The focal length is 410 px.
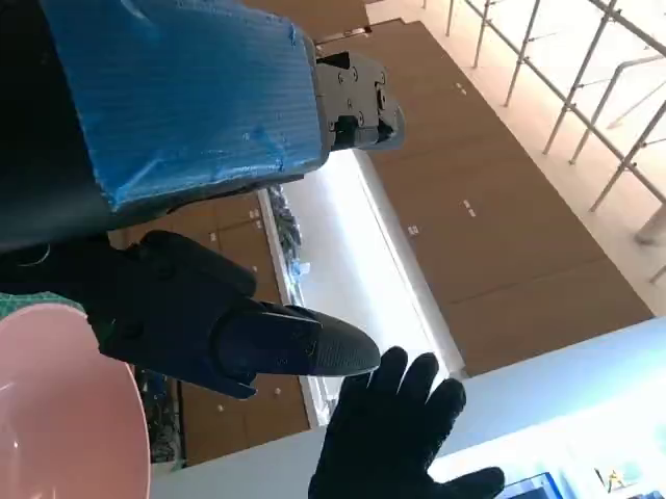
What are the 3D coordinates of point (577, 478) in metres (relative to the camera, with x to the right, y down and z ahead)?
(0.692, 0.639, 1.139)

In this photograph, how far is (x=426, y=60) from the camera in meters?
2.770

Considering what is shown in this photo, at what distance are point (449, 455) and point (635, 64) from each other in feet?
8.423

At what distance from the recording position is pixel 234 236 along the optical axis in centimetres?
209.4

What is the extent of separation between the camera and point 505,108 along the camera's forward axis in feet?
9.270

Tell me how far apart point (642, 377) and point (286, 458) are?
87.7 cm

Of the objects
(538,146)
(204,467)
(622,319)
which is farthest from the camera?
(538,146)

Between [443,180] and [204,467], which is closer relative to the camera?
[204,467]

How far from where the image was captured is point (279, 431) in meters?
1.523

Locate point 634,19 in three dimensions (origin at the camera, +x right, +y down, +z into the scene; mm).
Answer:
(1772, -1367, 2373)

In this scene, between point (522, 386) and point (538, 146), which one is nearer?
point (522, 386)

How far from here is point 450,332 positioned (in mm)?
1852

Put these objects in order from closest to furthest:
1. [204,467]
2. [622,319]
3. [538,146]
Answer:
[204,467]
[622,319]
[538,146]

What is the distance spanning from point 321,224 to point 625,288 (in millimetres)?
1509

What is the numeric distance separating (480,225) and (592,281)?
1.855 feet

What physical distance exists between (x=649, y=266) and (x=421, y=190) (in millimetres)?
1254

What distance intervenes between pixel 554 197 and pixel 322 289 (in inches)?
51.42

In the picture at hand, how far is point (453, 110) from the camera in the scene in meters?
2.511

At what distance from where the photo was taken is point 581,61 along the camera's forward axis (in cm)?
263.3

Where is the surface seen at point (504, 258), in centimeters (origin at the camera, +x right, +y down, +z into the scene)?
(84.0, 2.9, 198.0)

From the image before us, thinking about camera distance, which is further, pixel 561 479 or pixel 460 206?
pixel 460 206

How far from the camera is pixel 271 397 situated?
1.588 m

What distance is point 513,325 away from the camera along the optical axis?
1.813 m
